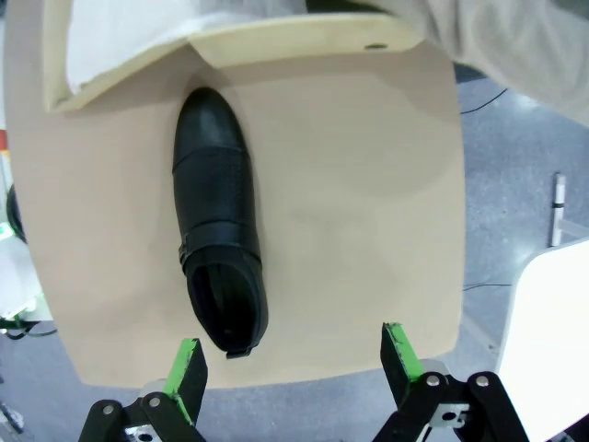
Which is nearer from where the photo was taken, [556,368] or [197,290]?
[197,290]

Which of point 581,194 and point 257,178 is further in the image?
point 581,194

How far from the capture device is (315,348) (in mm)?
421

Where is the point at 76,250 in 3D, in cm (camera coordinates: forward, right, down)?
(37.8, -28.5, 2.8)

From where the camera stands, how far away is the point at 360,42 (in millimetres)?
288

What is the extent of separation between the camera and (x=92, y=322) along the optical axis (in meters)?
0.404

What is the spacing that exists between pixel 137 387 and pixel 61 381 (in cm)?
168.3

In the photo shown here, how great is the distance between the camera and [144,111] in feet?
1.112

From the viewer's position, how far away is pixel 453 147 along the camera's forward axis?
1.188 feet

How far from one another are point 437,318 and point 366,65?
33.5cm

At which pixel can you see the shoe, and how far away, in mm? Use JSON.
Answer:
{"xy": [219, 216], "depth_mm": 292}

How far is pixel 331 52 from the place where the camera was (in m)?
0.317

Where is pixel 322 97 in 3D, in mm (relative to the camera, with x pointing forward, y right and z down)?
(343, 32, -144)

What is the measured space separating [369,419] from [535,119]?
5.635 ft

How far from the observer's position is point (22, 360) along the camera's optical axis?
145.7cm

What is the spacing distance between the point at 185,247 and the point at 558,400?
2.724 ft

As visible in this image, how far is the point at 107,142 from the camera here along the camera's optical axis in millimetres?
345

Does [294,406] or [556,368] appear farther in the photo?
[294,406]
